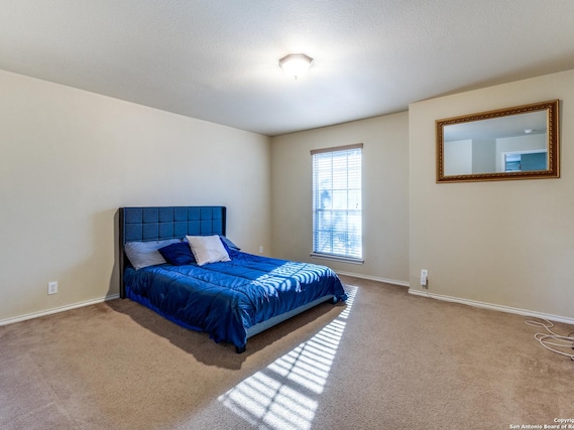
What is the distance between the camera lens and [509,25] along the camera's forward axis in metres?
2.16

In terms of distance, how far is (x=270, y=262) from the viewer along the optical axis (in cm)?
358

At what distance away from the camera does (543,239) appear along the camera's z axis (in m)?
3.05

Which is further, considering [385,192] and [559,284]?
[385,192]

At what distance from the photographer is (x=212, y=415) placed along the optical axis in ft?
5.18

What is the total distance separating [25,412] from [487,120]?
4.58 meters

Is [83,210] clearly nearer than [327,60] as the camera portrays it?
No

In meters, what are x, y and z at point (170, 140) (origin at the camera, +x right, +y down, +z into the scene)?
(-1.65, -1.05, 4.00)

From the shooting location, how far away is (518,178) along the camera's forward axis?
3135mm

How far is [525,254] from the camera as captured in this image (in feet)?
10.3

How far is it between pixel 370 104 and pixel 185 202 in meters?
2.90

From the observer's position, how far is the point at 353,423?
1562 mm

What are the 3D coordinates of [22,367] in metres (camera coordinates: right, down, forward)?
(-1.89, 1.09, 1.97)

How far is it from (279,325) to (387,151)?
2.90 metres

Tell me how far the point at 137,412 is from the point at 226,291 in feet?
3.25

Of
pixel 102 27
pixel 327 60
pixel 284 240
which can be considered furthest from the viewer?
pixel 284 240

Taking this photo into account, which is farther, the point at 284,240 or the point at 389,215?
the point at 284,240

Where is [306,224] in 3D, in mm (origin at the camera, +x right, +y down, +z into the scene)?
(323, 163, 5144)

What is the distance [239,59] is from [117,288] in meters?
3.00

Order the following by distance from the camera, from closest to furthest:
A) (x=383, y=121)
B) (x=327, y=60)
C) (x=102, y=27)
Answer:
(x=102, y=27) → (x=327, y=60) → (x=383, y=121)

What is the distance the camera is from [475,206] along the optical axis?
3393 mm

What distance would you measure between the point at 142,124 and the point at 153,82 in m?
0.90

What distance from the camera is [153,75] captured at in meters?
2.79
